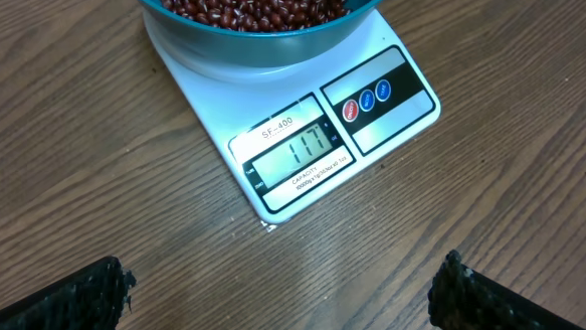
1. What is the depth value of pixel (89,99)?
Approximately 23.0 cm.
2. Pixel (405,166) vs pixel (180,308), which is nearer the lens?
Pixel (180,308).
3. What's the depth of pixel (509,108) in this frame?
Approximately 25.8 cm.
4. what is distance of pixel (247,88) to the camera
Approximately 21.8 cm.
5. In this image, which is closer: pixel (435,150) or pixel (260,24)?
Pixel (260,24).
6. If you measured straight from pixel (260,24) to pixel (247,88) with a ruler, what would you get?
Approximately 4.3 cm.
